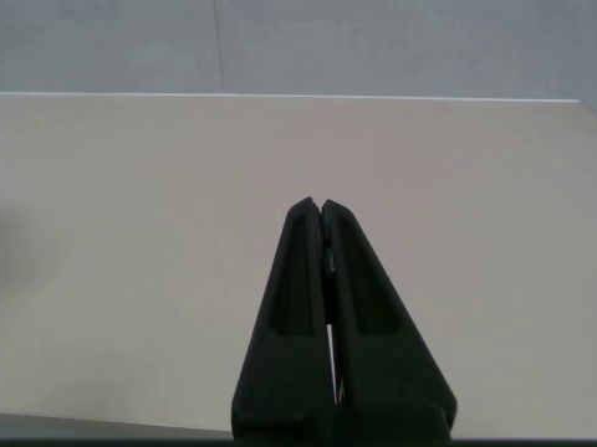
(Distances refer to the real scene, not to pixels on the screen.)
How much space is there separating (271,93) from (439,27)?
30.0 cm

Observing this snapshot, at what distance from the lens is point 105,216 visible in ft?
1.494

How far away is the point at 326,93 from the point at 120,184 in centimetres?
40.0

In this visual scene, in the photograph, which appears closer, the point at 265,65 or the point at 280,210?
the point at 280,210

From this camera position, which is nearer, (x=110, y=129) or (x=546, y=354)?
(x=546, y=354)

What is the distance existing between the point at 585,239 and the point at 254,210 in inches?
13.67

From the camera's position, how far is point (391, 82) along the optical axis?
2.341ft

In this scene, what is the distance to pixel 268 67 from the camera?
0.707 metres

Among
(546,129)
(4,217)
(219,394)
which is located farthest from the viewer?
(546,129)

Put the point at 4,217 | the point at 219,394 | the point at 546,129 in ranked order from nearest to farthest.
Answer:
the point at 219,394
the point at 4,217
the point at 546,129

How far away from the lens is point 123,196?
48.5 centimetres

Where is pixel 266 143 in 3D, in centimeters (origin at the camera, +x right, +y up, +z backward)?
(-4.7, 11.6, -58.7)

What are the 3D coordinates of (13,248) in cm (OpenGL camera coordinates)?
(-29.7, -2.7, -41.2)

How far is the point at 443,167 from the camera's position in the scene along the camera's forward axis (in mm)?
528

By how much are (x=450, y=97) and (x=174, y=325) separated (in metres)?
0.607

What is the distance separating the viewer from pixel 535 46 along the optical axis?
676 millimetres

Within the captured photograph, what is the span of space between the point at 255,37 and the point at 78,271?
0.484 m

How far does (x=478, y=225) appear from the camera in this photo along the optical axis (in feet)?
1.418

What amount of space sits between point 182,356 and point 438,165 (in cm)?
39.3

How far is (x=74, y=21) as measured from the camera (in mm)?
667

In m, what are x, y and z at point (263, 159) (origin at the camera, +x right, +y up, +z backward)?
(-0.049, 0.087, -0.549)

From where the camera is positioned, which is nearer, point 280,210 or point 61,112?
point 280,210

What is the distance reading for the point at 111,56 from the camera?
27.66 inches
